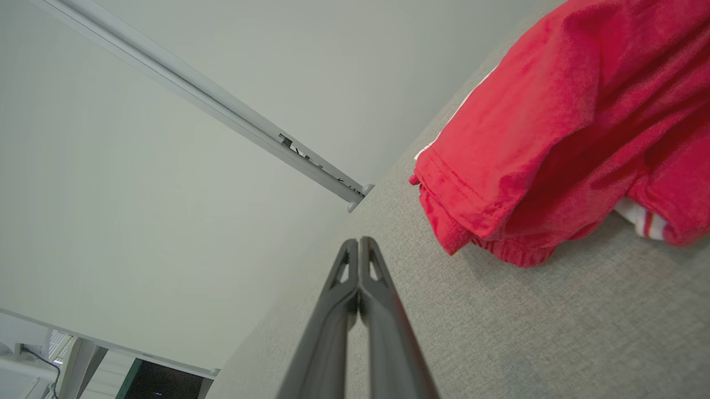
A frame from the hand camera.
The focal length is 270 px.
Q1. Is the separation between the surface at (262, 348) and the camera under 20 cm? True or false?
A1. False

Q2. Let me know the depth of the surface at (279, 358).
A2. 40.1 cm

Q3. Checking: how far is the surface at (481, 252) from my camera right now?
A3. 20.2 cm

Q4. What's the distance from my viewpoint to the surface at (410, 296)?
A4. 25.1 cm

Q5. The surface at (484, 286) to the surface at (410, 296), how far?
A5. 7.8 cm

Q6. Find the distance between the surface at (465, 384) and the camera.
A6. 16.8 cm

